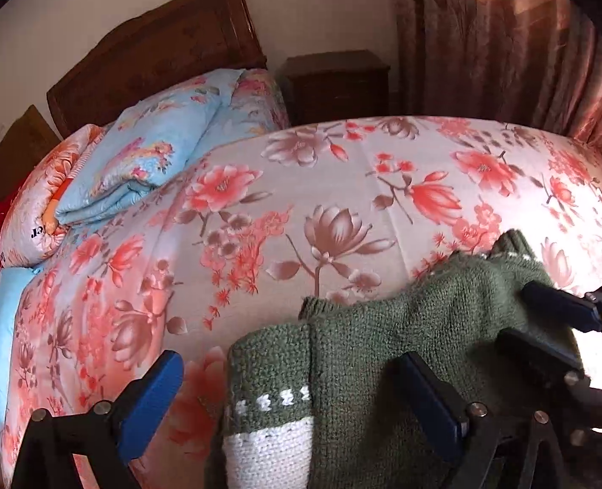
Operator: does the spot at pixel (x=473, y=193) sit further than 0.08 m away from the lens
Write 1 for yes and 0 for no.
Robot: 1
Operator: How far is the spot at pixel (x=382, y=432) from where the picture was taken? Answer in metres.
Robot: roughly 0.078 m
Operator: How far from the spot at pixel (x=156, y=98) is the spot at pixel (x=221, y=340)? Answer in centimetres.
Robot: roughly 105.2 cm
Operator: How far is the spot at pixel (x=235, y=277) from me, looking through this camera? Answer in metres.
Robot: roughly 0.197 m
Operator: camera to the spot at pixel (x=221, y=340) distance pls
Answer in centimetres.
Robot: roughly 16.9 cm
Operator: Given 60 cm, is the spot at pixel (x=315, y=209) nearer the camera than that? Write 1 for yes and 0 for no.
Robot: 1
